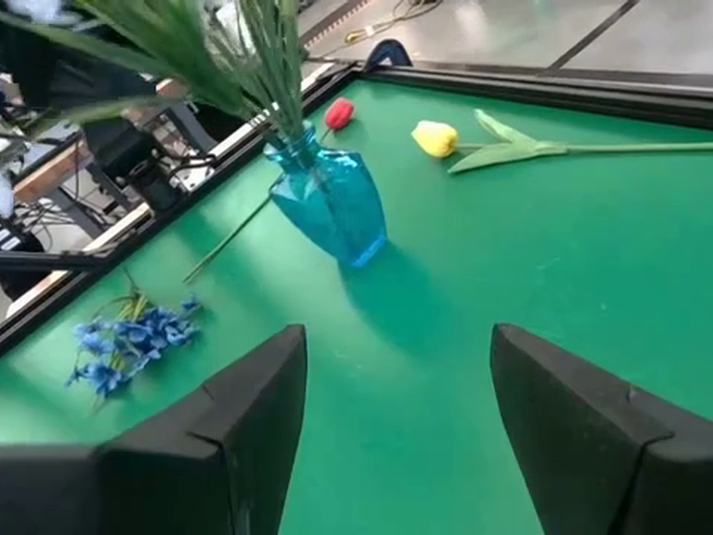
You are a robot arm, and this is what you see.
Prompt: Determine whether pixel (636,352) is positioned at a distance of less than 8 inches from the camera.
Response: No

Prompt: Of pixel (357,107) and pixel (459,274), which is a longer way from the camera?
Response: Pixel (357,107) is the farther one.

Prompt: how far is pixel (171,434) from pixel (620,468) in real life
I need it in inches.
Response: Approximately 2 inches.

Prompt: Between pixel (171,434) and pixel (195,67), what's closest to the camera?
Response: Pixel (171,434), by the look of it.

Prompt: How far into the scene is pixel (416,94), counting from the camera? I need it in inches.
Response: It's about 25 inches away.

